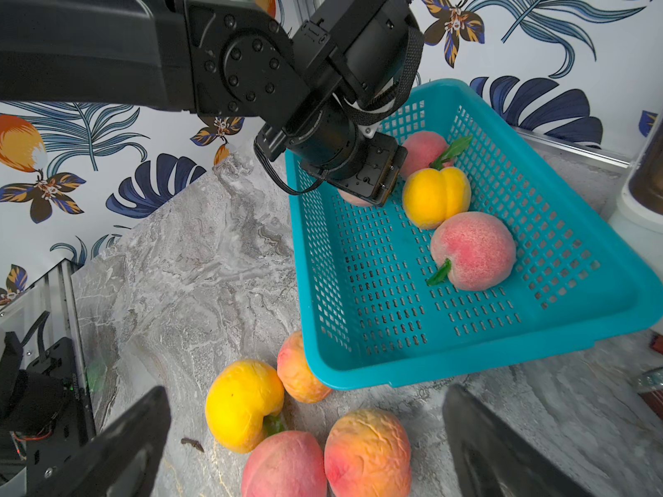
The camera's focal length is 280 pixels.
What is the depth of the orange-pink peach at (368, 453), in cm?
22.5
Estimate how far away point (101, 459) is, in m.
0.064
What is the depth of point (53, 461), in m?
0.343
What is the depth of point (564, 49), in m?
0.359
